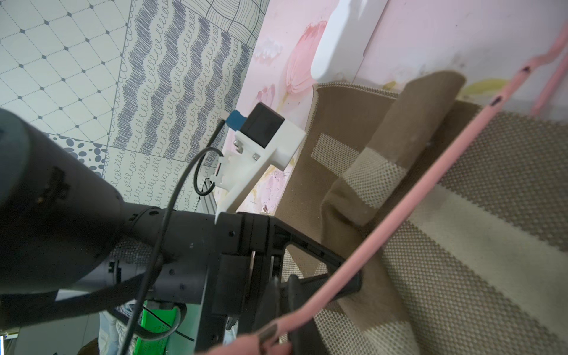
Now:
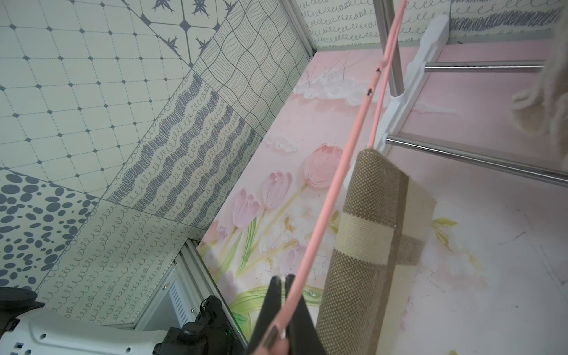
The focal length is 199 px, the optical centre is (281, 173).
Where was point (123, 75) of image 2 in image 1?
[66, 7]
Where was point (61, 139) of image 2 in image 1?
[45, 92]
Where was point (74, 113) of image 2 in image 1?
[42, 63]
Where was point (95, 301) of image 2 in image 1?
hidden
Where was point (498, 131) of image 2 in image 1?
out of view
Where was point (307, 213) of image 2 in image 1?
hidden
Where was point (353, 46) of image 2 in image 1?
out of view
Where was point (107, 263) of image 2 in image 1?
[139, 201]
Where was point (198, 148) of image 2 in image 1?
[183, 80]
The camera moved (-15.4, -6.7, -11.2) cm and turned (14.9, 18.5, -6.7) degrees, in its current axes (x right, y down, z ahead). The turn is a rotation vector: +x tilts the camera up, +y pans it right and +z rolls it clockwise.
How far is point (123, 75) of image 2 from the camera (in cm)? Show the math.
In image 1: (66, 7)
Lens distortion: small, but non-square pixels can throw off triangulation
Depth ≈ 41.1 cm
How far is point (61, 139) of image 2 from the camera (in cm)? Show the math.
In image 1: (45, 92)
Lens distortion: small
Without the rotation = (45, 92) rotated by (-14.9, -18.5, 6.7) degrees = (-138, 72)
Disparity in x = -138 - 61 = -199 px
Pixels from centre = -138 - 281 = -419 px
Depth = (focal length · move right - pixels from centre · move ahead) / disparity = (199 · (-15.4) - (-419) · (-11.2)) / (-199) = (-3064.6 - 4692.8) / (-199) = -7757.4 / (-199) = 39.0 cm
